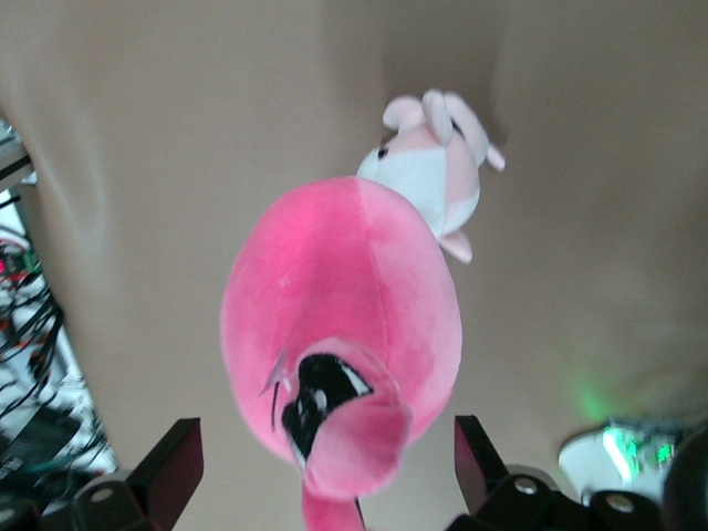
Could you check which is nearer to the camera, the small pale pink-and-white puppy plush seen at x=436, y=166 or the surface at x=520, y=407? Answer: the small pale pink-and-white puppy plush seen at x=436, y=166
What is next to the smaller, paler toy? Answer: The larger bright pink toy
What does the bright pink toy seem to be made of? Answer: Plush
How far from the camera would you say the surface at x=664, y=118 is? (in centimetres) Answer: 48.9cm
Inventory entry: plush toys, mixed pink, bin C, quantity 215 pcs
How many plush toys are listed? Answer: The entry lists 215 pcs of plush toys.
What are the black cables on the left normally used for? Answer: They carry electrical power or signals between devices.
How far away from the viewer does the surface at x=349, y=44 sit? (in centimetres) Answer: 44.4cm
